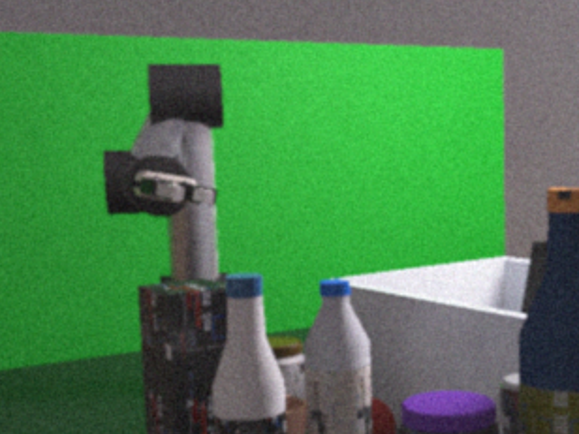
The 3D distance between the box located at (181,391) and pixel (203,119) comes to 0.47 m.
In this photo, of pixel (130,98) and pixel (166,371), the more distant one is pixel (130,98).
Given pixel (29,316) and the bottle located at (337,393), the farther one from the lens is pixel (29,316).
The picture puts the box located at (181,391) at a depth of 0.91 m.
Pixel (267,419) appears at a camera distance of 0.83 m.
